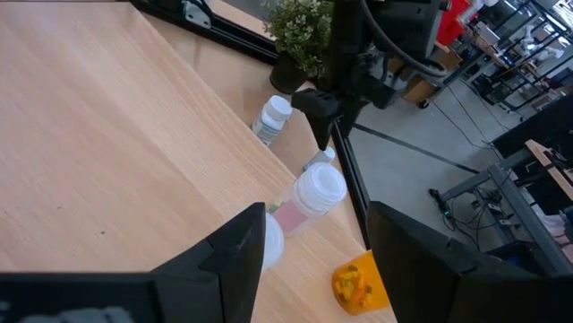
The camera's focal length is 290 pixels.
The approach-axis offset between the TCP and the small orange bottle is 6.9 centimetres.
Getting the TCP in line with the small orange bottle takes 4.2 centimetres to the right and 10.5 centimetres down.
